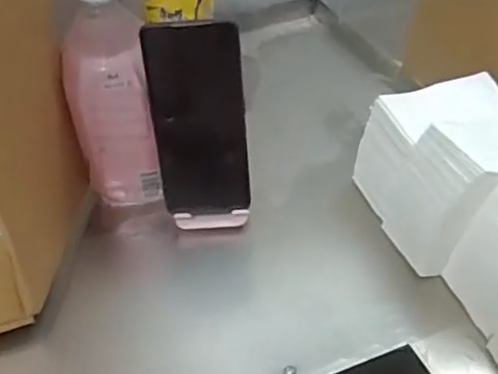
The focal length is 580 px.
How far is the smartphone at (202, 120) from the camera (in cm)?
48.5
